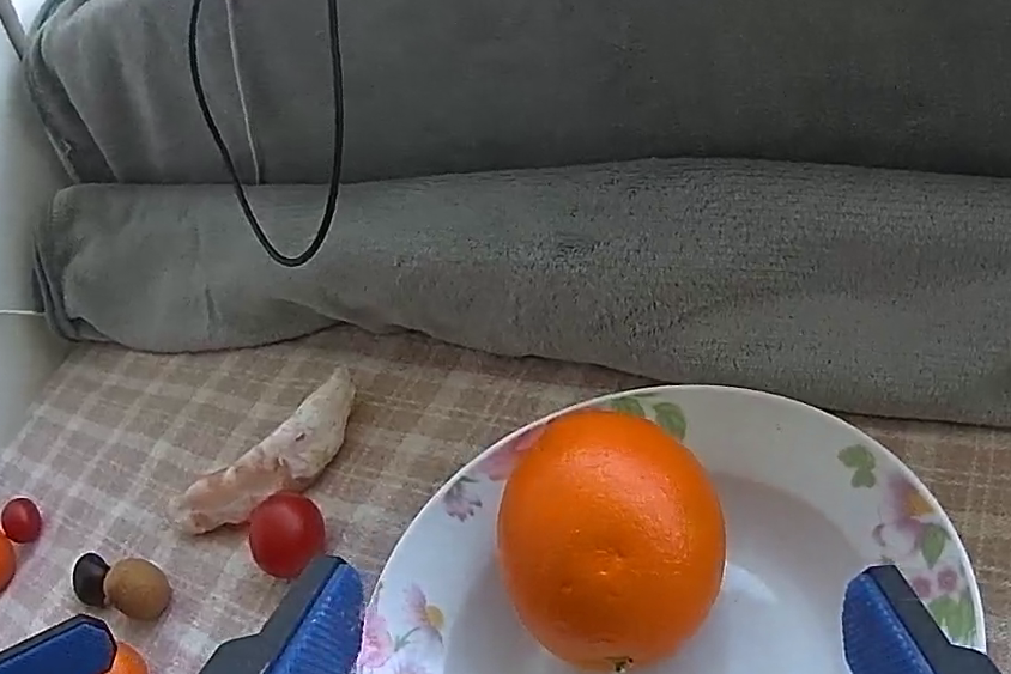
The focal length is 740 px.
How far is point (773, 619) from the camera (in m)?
0.22
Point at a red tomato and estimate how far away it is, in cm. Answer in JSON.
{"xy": [283, 530], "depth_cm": 25.8}
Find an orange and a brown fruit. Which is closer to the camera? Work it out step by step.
Orange: pixel (609, 515), depth ≈ 18.7 cm
Brown fruit: pixel (137, 590), depth ≈ 25.6 cm
Compare the depths: 18.7 < 25.6
Answer: orange
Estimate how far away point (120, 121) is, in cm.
37.2
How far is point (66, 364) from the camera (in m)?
0.42
